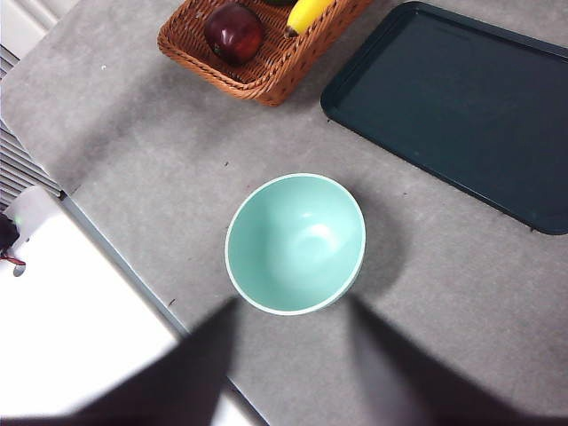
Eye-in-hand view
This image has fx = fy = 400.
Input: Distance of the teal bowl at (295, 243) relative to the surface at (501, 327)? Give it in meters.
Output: 0.181
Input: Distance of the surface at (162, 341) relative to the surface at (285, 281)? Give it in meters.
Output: 0.134
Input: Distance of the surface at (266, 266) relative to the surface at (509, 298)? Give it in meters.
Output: 0.202
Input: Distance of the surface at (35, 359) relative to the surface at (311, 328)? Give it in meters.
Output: 0.303
